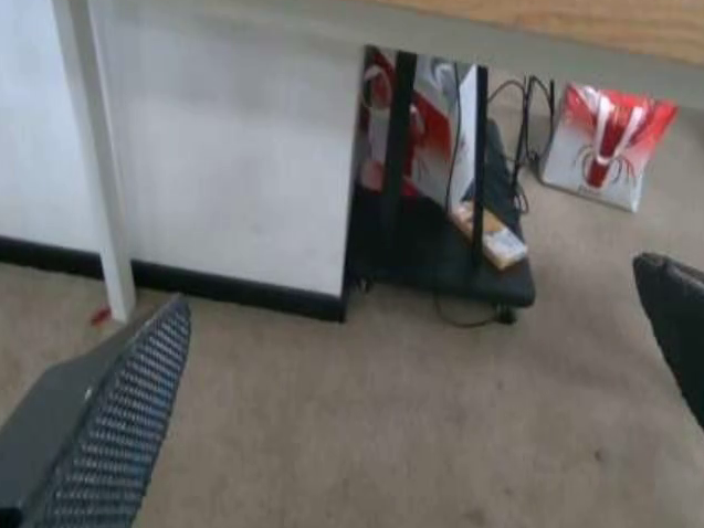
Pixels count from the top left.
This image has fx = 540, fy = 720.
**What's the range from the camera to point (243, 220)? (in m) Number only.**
1.053

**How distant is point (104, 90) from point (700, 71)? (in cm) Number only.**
95.5

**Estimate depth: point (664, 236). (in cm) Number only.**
151.0

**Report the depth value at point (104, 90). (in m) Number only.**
0.950

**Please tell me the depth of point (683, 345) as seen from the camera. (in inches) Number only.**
3.9

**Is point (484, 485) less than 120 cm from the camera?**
yes

